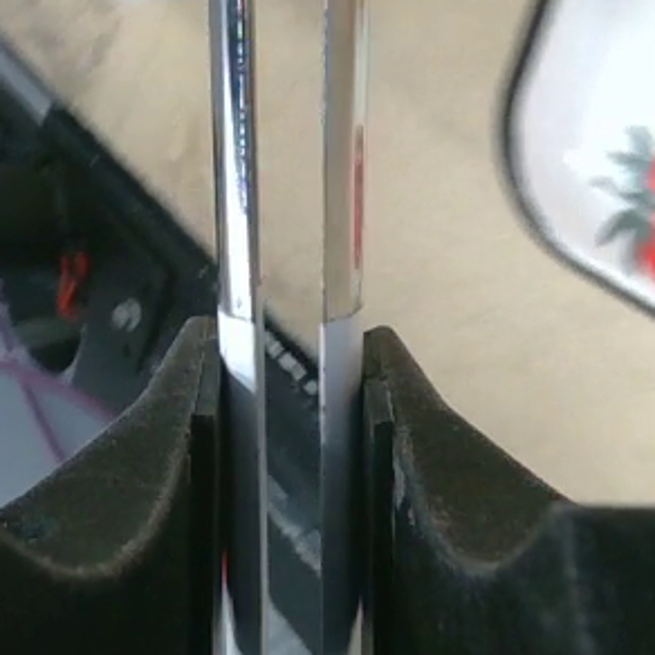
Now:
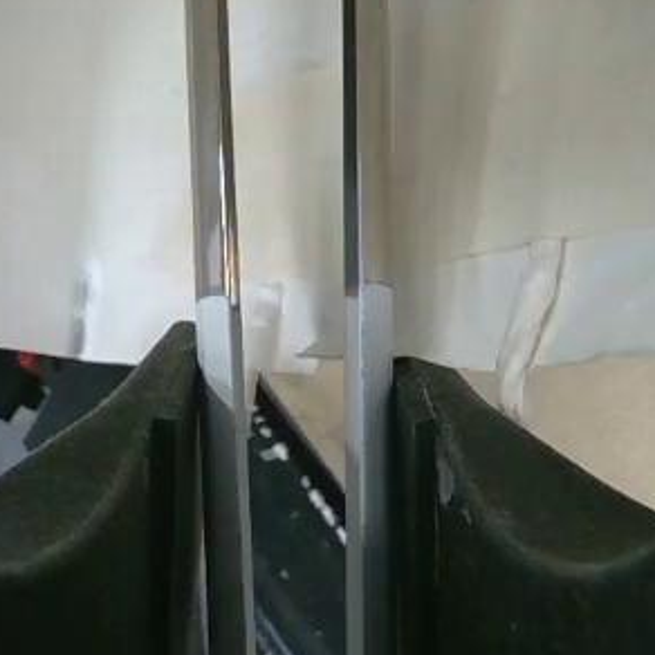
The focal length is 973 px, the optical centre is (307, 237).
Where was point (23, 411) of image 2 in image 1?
[66, 364]
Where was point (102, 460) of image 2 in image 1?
on the gripper
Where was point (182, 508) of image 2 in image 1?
on the gripper
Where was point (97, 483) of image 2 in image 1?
on the gripper
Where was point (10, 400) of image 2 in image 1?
[61, 357]
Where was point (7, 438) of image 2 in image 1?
[62, 390]
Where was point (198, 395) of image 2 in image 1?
on the gripper
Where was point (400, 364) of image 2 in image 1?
on the gripper
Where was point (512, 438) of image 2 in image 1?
on the gripper
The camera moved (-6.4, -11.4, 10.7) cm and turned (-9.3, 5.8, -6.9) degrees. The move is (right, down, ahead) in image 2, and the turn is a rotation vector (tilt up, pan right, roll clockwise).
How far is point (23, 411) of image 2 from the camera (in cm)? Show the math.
Same point in image 1: (66, 364)
Lens distortion: small
With the camera's turn undone = (66, 364) rotated by (9.3, -5.8, 6.9) degrees = (-44, 170)
Parallax in y = 170 - 411 = -241 px
Pixels from centre = 170 - 237 = -67 px
Depth = (focal length * move down - pixels from centre * move ahead) / parallax = (973 * (-11.4) - (-67) * 10.7) / (-241) = (-11092.2 - (-716.9)) / (-241) = -10375.3 / (-241) = 43.1 cm
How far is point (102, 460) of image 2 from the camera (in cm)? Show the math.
Same point in image 1: it moves with the camera, so can't triangulate
Depth ~ 9.1 cm
